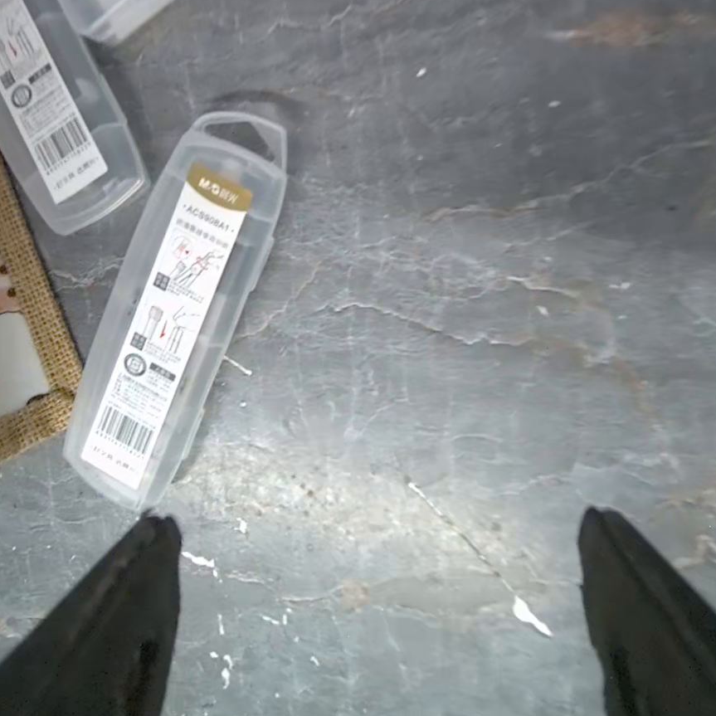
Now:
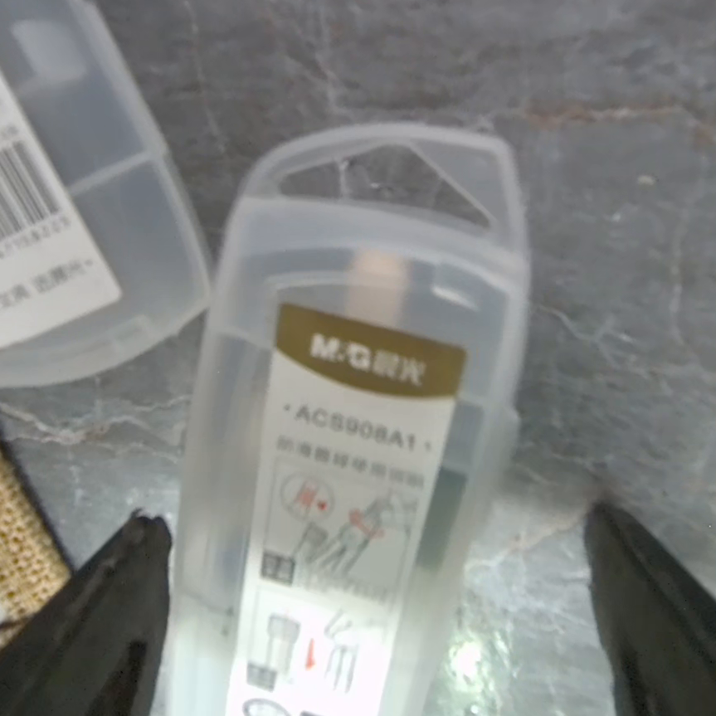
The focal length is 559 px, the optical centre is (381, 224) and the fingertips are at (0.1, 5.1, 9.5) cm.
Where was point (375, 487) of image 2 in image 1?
[209, 246]
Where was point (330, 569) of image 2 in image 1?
[182, 284]
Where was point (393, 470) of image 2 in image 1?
[217, 240]
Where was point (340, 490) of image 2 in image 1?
[195, 246]
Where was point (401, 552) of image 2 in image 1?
[213, 279]
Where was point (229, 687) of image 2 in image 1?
[122, 347]
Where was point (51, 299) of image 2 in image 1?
[82, 176]
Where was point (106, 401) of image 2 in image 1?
[104, 258]
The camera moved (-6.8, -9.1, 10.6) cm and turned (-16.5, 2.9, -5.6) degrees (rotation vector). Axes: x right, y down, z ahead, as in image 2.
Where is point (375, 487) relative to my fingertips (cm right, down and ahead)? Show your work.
In image 1: (209, 246)
Lens distortion: small
With the camera's turn undone = (209, 246) rotated by (16.5, -2.9, 5.6) degrees = (177, 62)
Parallax in y = 62 - 487 = -425 px
Pixels from centre = 62 - 224 = -162 px
Depth = (focal length * move down - pixels from centre * move ahead) / parallax = (559 * (-9.1) - (-162) * 10.6) / (-425) = (-5086.9 - (-1717.2)) / (-425) = -3369.7 / (-425) = 7.9 cm
Right of the camera ~ -0.1 cm
Down from the camera ~ 3.5 cm
Offset = (right, down, depth) - fingertips = (-0.1, 3.5, 7.9) - (0.1, 5.1, 9.5) = (-0.2, -1.6, -1.6) cm
Between the fingers? no
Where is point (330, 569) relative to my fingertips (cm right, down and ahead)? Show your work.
In image 1: (182, 284)
Lens distortion: small
With the camera's turn undone = (182, 284) rotated by (16.5, -2.9, 5.6) degrees = (149, 99)
Parallax in y = 99 - 569 = -470 px
Pixels from centre = 99 - 224 = -125 px
Depth = (focal length * move down - pixels from centre * move ahead) / parallax = (559 * (-9.1) - (-125) * 10.6) / (-470) = (-5086.9 - (-1325)) / (-470) = -3761.9 / (-470) = 8.0 cm
Right of the camera ~ -0.7 cm
Down from the camera ~ 4.6 cm
Offset = (right, down, depth) - fingertips = (-0.7, 4.6, 8.0) - (0.1, 5.1, 9.5) = (-0.8, -0.5, -1.5) cm
Between the fingers? maybe
